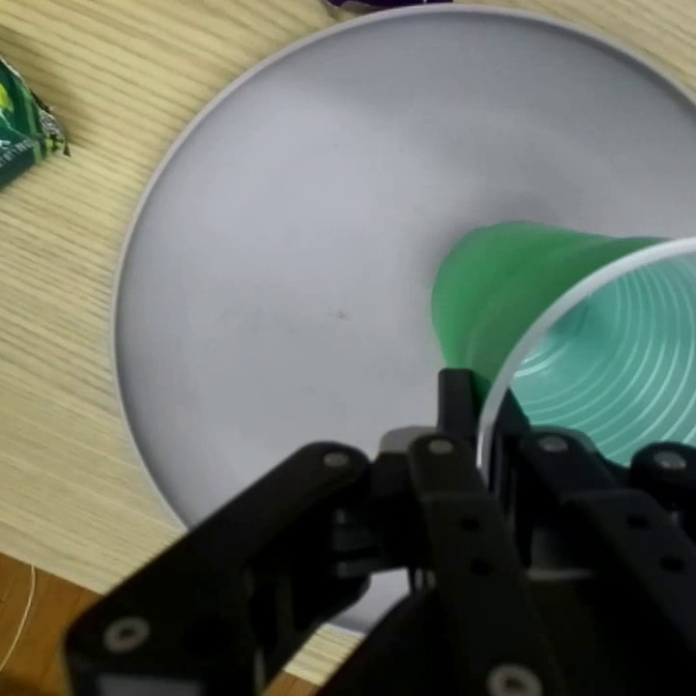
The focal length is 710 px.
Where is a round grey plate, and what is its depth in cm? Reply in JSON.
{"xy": [449, 119], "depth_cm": 26.0}
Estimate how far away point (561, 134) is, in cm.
25.9
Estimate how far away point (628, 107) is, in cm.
25.3
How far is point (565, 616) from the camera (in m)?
0.091
